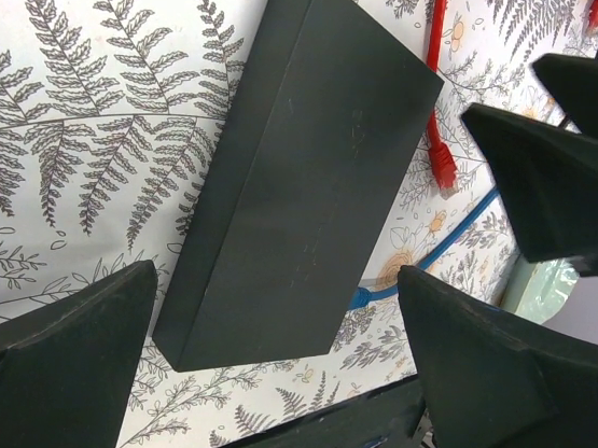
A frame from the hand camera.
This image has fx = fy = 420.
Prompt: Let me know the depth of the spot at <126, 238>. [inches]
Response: 6.3 inches.

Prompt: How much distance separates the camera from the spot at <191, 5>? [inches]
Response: 5.6 inches.

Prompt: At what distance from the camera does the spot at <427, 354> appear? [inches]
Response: 4.8 inches.

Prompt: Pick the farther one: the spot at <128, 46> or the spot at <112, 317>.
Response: The spot at <128, 46>.

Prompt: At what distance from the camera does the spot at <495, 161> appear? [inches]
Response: 8.2 inches.

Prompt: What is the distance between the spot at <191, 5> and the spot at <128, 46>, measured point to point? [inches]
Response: 1.0 inches.

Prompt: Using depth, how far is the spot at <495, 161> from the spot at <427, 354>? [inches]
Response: 4.9 inches.

